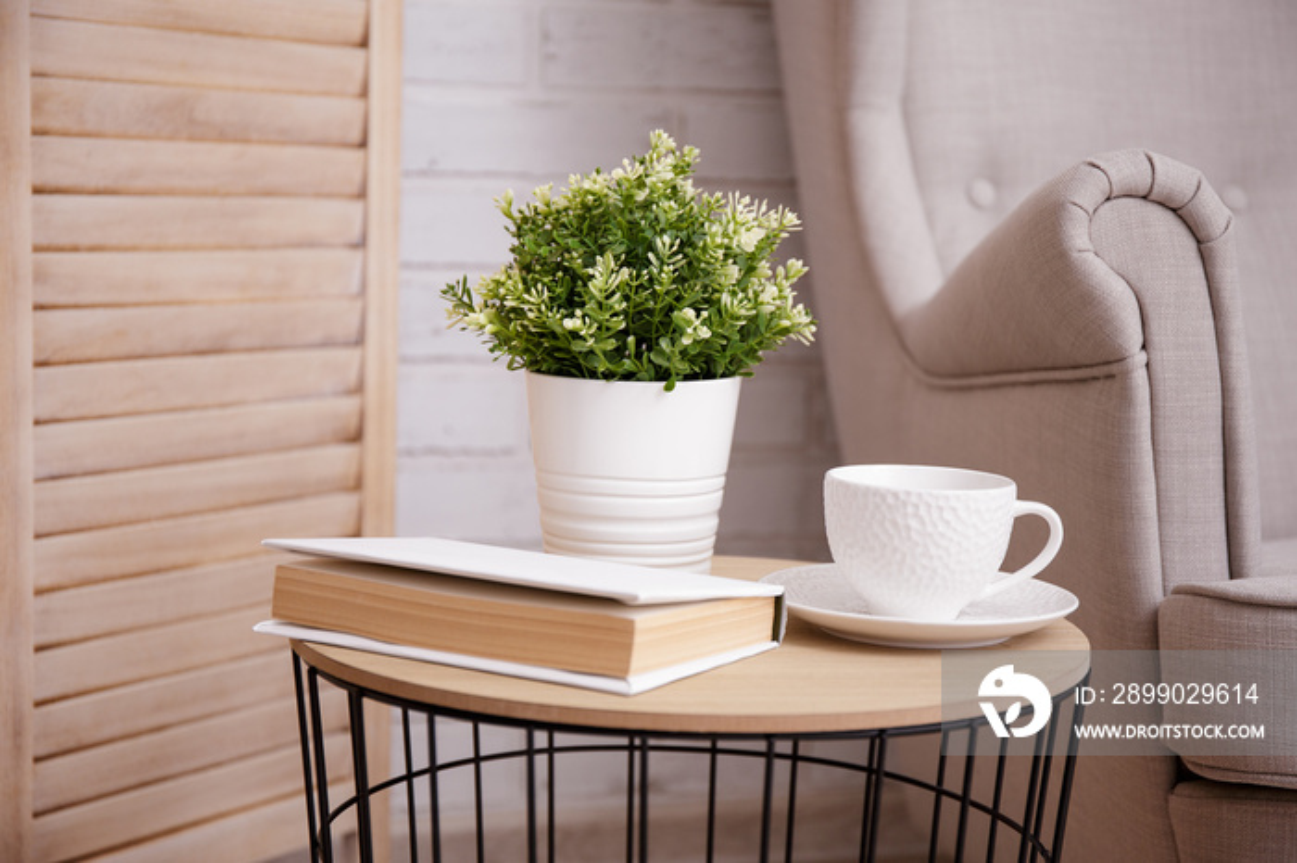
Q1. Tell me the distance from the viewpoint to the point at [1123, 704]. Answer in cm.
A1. 120.8 centimeters

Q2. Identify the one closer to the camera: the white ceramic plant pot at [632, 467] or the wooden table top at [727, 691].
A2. The wooden table top

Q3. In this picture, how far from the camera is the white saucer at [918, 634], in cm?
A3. 94.5 centimeters

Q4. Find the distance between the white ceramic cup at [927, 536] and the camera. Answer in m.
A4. 0.940 meters

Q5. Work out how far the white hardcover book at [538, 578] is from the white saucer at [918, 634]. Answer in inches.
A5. 7.8 inches

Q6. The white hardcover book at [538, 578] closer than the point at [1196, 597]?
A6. Yes

